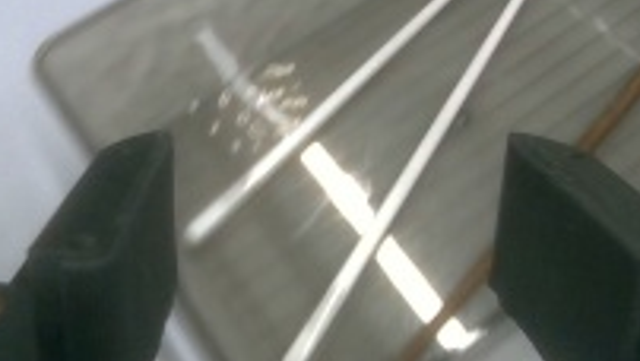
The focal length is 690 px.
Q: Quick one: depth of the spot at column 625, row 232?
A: 7.5 centimetres
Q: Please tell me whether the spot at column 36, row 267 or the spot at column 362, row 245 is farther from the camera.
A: the spot at column 362, row 245
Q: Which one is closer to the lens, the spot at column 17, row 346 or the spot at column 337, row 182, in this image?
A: the spot at column 17, row 346
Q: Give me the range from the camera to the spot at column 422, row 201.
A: 27.0 centimetres
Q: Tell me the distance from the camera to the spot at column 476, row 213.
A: 26.6 centimetres
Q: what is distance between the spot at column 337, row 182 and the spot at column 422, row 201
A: 3.4 centimetres
